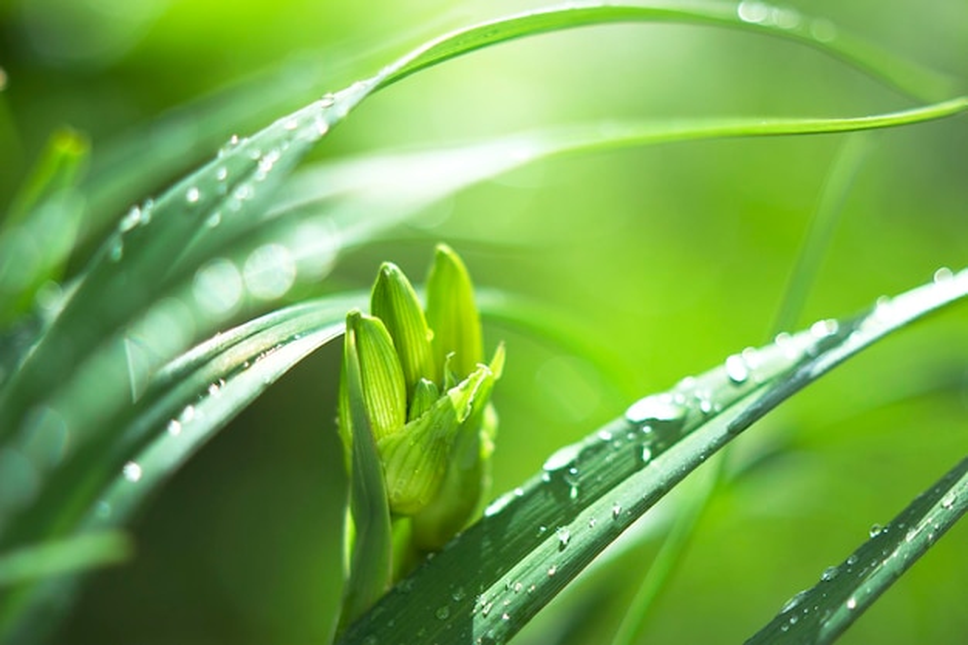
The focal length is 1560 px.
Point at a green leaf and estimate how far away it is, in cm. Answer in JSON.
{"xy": [365, 486], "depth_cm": 18.7}
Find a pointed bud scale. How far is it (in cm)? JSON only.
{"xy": [429, 446], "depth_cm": 19.1}
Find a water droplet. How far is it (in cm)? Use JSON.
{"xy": [656, 410], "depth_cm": 20.0}
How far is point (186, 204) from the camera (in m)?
0.22
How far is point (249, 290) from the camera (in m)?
0.28
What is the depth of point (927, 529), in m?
0.17
